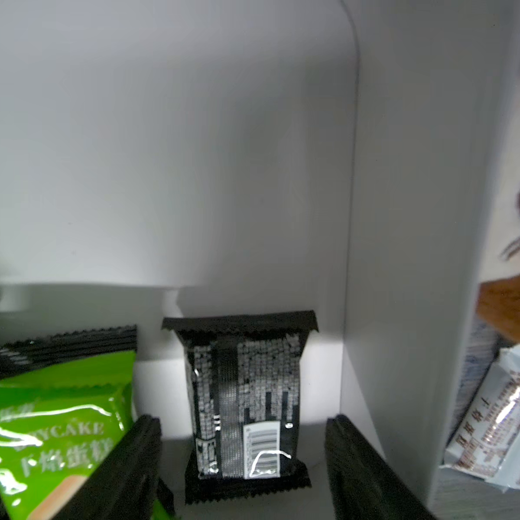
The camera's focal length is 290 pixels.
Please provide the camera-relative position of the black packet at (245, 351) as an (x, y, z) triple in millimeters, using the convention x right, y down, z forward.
(-3, 29, 100)

